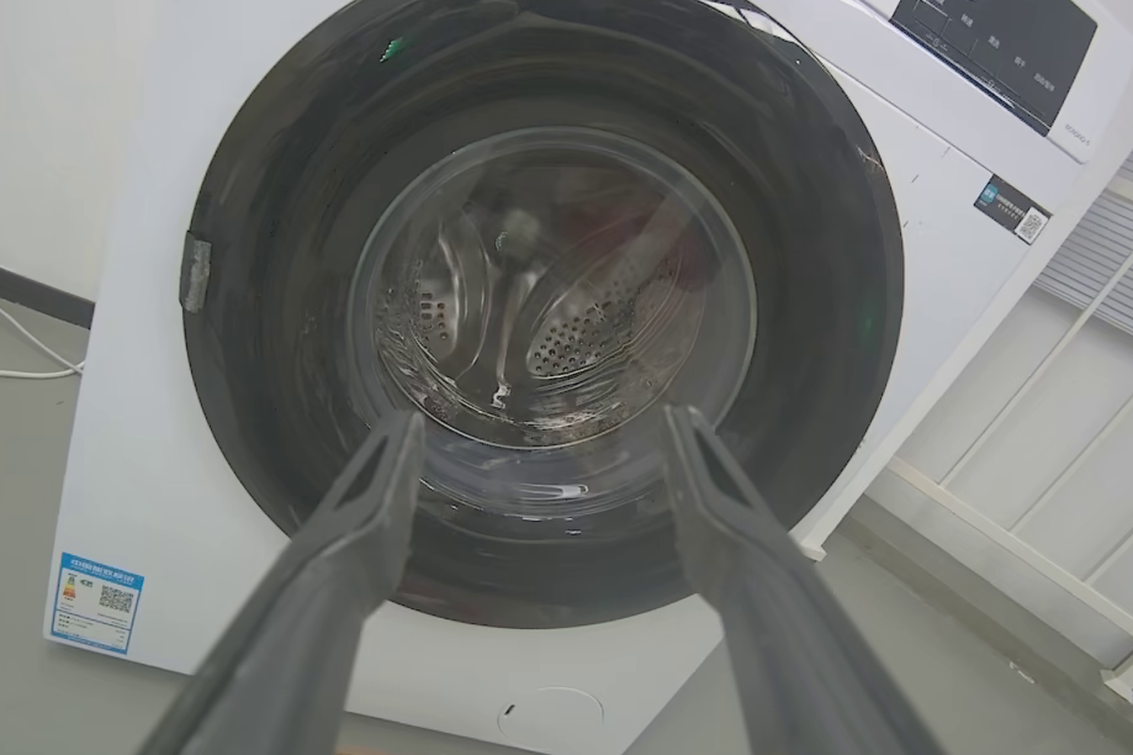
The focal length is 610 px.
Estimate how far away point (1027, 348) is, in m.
1.650
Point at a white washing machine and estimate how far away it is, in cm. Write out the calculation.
Position in the image: (538, 198)
Edge pixels: (112, 218), (943, 390)
Apparent span = √((943 − 112)² + (390 − 218)²) = 849 px
Physical span ≈ 63.7 cm
Depth = focal length × physical span / apparent span = 610 × 63.7 / 849 = 45.8 cm
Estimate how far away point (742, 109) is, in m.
0.366
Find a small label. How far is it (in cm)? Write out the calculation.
Position in the image: (99, 589)
Edge pixels: (55, 594), (134, 612)
Apparent span = √((134 − 55)² + (612 − 594)²) = 81 px
Physical span ≈ 6.8 cm
Depth = focal length × physical span / apparent span = 610 × 6.8 / 81 = 51.2 cm
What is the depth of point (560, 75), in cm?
35.9
